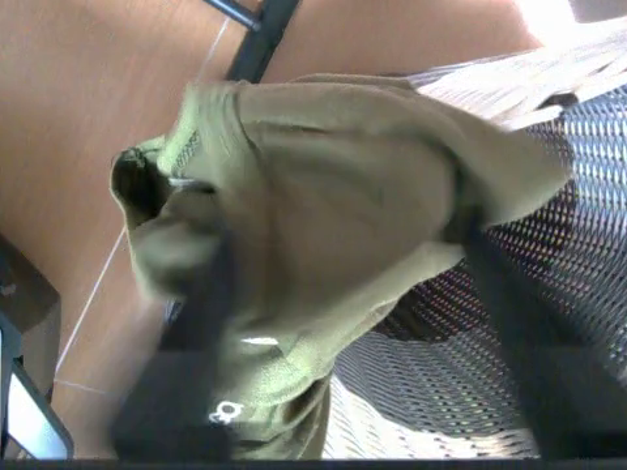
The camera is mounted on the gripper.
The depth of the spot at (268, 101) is 15.8 centimeters.
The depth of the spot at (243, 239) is 16.0 centimeters.
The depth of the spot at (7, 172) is 49.6 centimeters.
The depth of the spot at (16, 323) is 33.9 centimeters.
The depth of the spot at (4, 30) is 44.7 centimeters.
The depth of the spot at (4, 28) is 44.6 centimeters.
